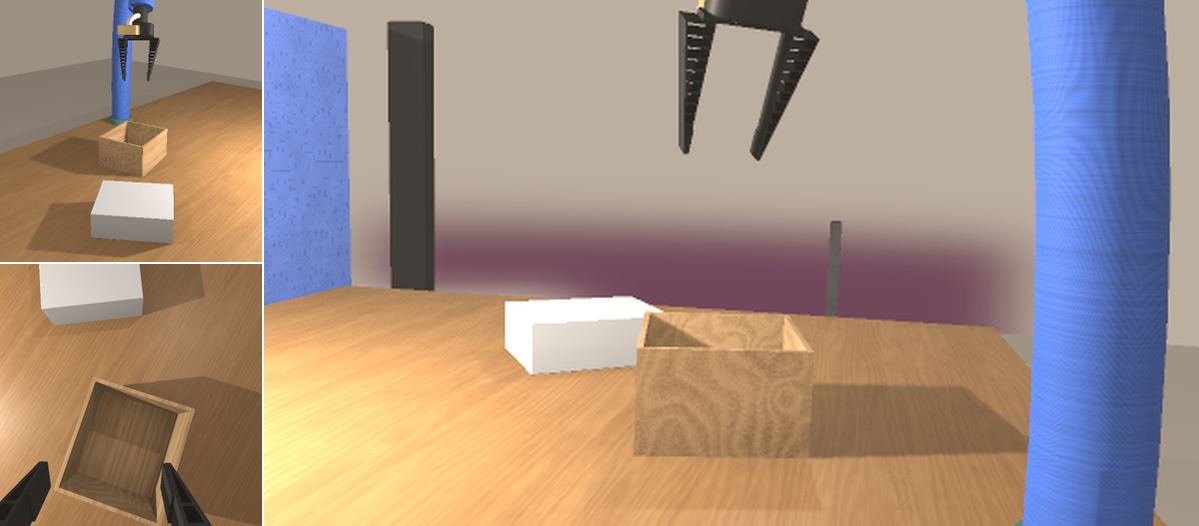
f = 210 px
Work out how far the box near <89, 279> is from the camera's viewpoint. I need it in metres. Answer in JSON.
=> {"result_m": 0.336}
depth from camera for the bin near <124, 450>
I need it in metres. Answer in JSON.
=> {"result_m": 0.353}
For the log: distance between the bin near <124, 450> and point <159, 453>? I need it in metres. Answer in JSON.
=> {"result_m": 0.060}
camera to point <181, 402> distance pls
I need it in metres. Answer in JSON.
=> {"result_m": 0.367}
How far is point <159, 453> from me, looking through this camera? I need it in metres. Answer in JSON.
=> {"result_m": 0.352}
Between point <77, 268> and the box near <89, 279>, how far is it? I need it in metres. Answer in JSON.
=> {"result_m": 0.030}
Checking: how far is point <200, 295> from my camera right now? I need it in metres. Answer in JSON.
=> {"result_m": 0.393}
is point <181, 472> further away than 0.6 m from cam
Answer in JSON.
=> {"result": false}
